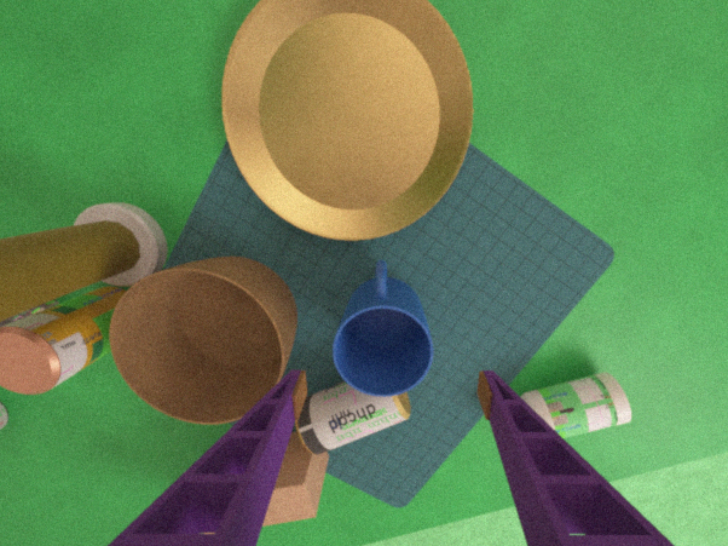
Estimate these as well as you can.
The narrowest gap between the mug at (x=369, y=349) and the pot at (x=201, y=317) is 47 millimetres.
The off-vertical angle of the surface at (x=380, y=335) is 90°.
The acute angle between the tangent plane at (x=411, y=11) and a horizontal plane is 25°.
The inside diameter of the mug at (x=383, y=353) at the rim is 88 millimetres.
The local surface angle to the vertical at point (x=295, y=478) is 1°.
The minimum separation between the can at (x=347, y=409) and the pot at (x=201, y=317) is 48 millimetres.
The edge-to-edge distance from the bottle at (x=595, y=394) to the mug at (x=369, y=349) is 136 millimetres.
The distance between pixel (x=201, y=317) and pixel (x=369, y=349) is 200 millimetres.
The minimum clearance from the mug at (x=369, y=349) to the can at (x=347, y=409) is 9 millimetres.
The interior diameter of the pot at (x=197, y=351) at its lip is 156 millimetres.
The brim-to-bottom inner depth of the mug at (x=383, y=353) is 95 millimetres.
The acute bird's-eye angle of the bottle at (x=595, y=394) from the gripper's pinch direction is 17°.
